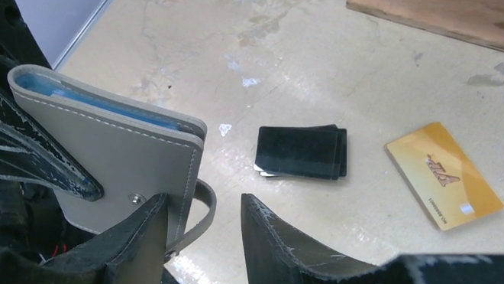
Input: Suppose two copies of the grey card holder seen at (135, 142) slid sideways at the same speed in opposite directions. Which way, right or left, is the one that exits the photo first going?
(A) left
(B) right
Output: (A) left
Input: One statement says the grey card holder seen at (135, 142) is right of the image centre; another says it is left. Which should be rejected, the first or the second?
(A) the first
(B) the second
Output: (A) the first
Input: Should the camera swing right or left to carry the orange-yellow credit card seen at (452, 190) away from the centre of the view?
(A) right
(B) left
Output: (B) left
